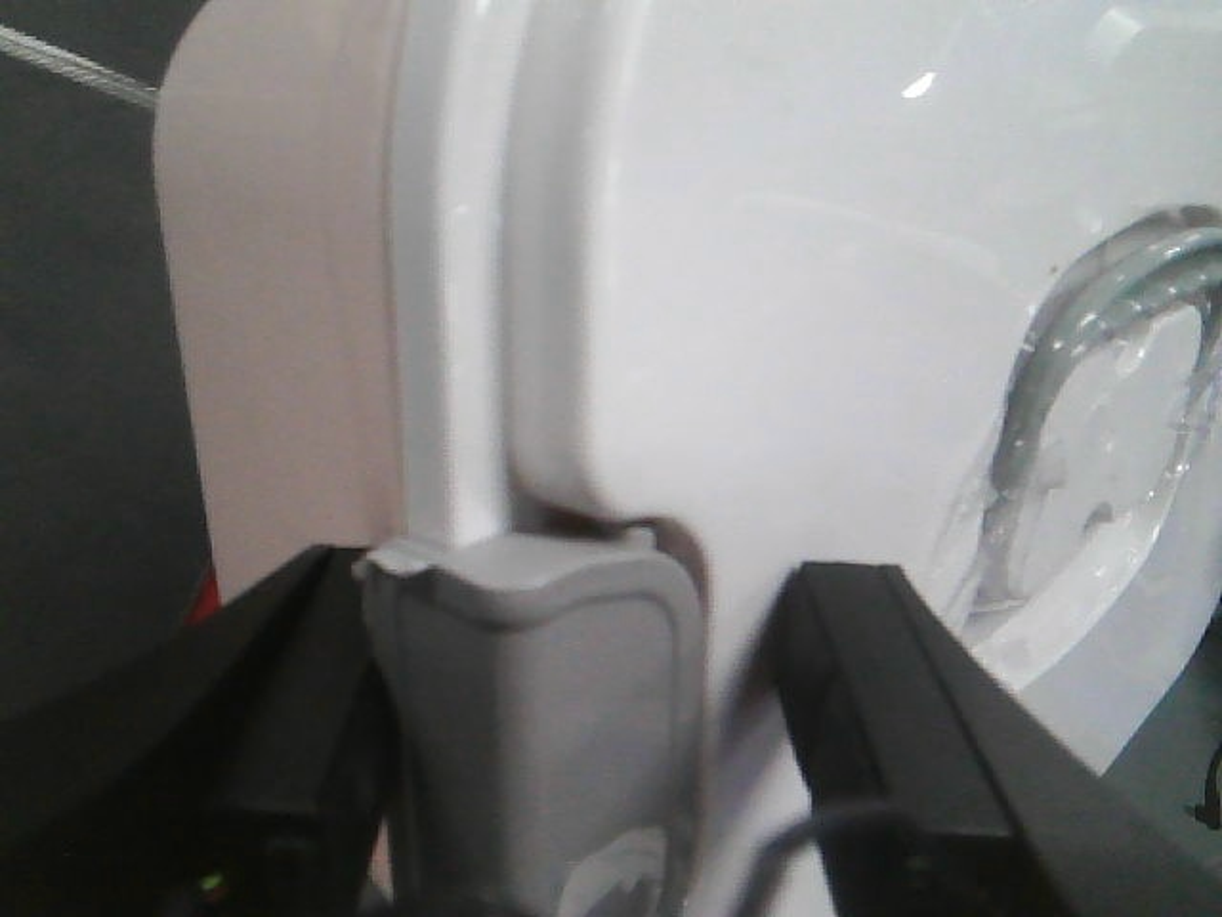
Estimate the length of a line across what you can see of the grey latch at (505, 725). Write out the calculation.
True size: about 3.3 cm
Edge pixels: (398, 725), (701, 725)
Size in pixels = 701 - 398 = 303 px
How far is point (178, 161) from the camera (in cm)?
10.4
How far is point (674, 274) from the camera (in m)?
0.088
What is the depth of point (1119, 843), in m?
0.064
